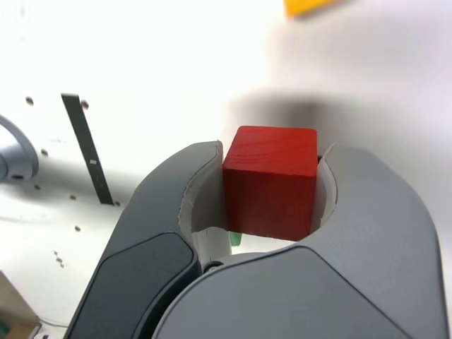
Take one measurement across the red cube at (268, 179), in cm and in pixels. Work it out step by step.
True size ≈ 5.4 cm
Opposite edges: (265, 236), (272, 127)
Size in the image = sqrt((272 - 265)^2 + (236 - 127)^2) = 109 px
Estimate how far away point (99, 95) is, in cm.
26.7
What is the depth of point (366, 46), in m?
0.20
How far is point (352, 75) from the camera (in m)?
0.21
